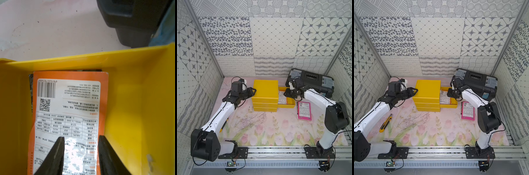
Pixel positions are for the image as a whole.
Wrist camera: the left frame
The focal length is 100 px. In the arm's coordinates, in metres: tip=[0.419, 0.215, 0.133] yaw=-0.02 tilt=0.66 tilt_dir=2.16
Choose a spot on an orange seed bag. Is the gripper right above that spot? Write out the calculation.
Orange seed bag: at (67, 109)
Going straight down, the gripper lands at: (91, 129)
Error right in the picture ≈ -0.031 m
Error up in the picture ≈ 0.023 m
Picture right, in the arm's axes = (cos(yaw), sin(yaw)) = (cos(-0.02), sin(-0.02)) = (1.000, -0.020)
Picture up, in the arm's axes = (-sin(yaw), cos(yaw)) = (0.020, 1.000)
Move = error right · picture right + error up · picture up = -0.031 · (1.000, -0.020) + 0.023 · (0.020, 1.000) = (-0.031, 0.024) m
New position = tip + move = (0.419, 0.215) + (-0.031, 0.024) = (0.388, 0.239) m
Distance to move = √((-0.031)² + 0.024²) = 0.039 m
Lined up (within 0.02 m)? 0.039 ≥ 0.02, so no
